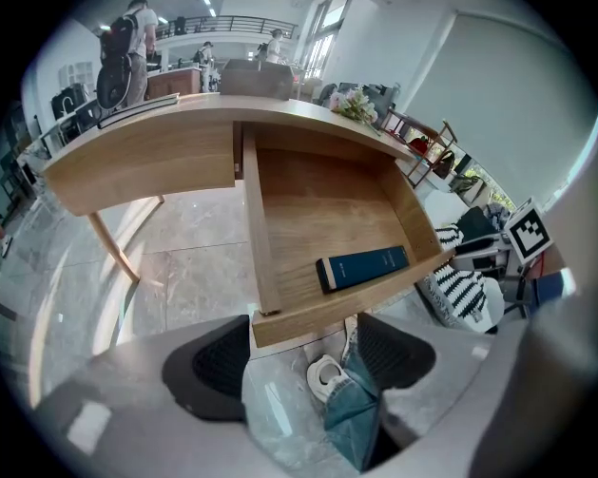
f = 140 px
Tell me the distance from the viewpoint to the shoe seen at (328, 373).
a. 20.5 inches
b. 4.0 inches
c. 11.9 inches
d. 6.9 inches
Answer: c.
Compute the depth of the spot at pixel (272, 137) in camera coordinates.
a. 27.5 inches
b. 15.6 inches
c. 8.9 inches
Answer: c.
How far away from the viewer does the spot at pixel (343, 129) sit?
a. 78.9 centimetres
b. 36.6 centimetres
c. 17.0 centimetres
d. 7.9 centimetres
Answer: c.
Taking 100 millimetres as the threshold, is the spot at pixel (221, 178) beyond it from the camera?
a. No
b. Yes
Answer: b.
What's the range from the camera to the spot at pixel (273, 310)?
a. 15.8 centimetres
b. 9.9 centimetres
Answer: b.
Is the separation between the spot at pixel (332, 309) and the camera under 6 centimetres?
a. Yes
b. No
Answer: b.
